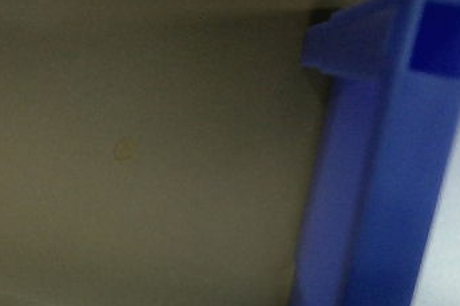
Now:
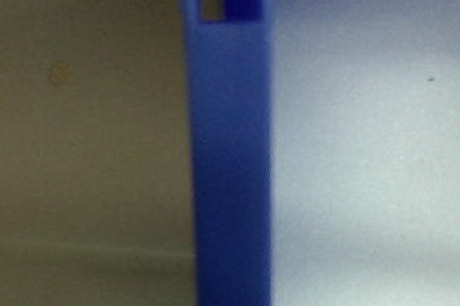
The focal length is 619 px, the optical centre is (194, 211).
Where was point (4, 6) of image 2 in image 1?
[84, 76]
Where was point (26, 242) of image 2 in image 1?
out of view
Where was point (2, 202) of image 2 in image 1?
[44, 263]
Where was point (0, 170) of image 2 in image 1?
[49, 232]
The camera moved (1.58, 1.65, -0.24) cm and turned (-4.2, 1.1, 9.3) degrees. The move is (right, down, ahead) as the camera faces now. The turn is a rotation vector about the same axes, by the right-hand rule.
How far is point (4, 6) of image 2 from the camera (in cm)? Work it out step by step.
Same point in image 1: (84, 76)
Lens distortion: small
With the camera's turn undone = (84, 76) rotated by (4.2, -1.1, -9.3) degrees = (45, 48)
Parallax in y = 48 - 6 = 42 px
Pixels from centre = 48 - 211 = -163 px
Depth = (focal length * move down - pixels from centre * move ahead) / parallax = (619 * 1.65 - (-163) * (-0.24)) / 42 = (1021.35 - 39.12) / 42 = 982.23 / 42 = 23.4 cm
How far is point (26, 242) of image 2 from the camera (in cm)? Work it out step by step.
Same point in image 1: out of view, so can't triangulate
Estimated depth: about 25.5 cm
